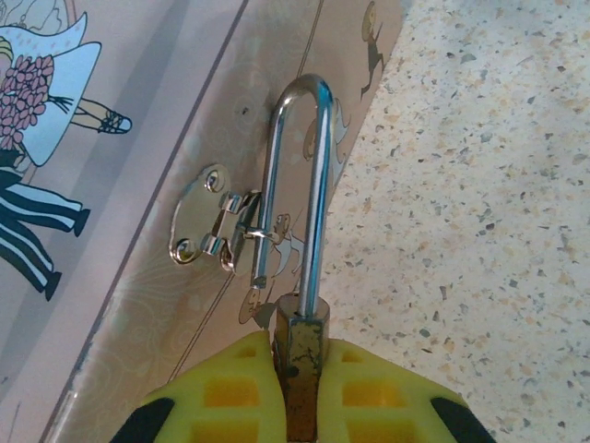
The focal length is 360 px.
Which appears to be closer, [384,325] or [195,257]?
[195,257]

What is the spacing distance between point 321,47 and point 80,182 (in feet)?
0.24

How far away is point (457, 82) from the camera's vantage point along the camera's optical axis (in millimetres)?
141

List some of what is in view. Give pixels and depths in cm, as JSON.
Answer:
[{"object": "brass padlock", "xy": [300, 343], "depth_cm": 7.5}, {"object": "metal hasp", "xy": [213, 226], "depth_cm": 8.7}]

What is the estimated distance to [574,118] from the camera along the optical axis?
0.12 m

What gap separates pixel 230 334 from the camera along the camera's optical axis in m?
0.11

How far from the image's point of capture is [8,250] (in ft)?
0.28

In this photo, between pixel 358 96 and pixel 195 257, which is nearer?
pixel 195 257

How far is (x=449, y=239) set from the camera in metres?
0.13

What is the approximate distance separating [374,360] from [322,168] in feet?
0.14

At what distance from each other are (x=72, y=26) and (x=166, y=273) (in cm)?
7.4

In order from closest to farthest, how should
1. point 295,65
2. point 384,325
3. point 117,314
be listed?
point 117,314 → point 295,65 → point 384,325

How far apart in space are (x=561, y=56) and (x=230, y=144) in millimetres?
128

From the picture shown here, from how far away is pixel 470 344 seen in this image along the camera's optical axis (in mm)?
119

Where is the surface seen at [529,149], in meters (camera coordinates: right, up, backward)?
(0.082, 0.027, -0.126)

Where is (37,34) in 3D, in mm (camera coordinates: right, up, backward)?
(-74, 54, -102)

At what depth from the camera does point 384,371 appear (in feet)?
0.24

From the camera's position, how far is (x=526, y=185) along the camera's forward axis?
0.406 ft
